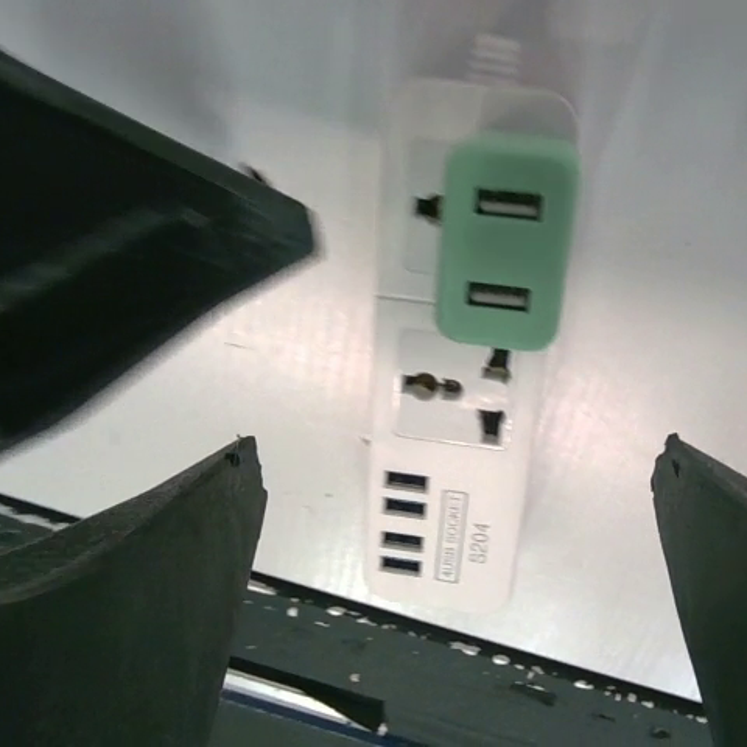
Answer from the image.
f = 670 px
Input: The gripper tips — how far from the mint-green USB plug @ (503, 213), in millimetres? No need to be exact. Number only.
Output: 52
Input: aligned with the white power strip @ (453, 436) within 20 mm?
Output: No
